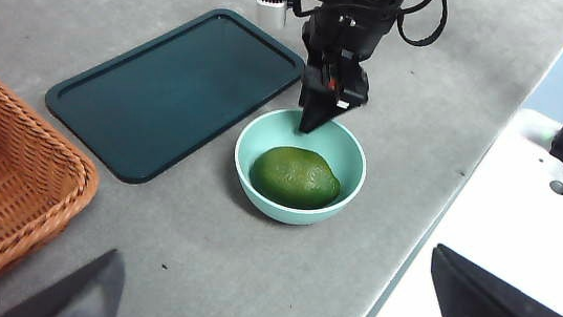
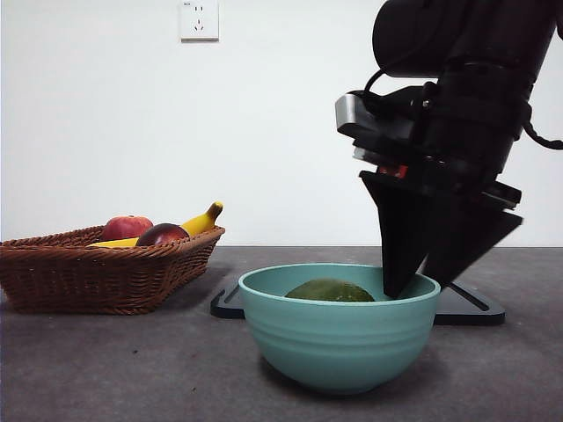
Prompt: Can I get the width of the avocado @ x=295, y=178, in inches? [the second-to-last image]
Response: The avocado @ x=295, y=178: about 2.3 inches.

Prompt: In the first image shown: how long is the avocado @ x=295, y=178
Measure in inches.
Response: Approximately 3.4 inches.

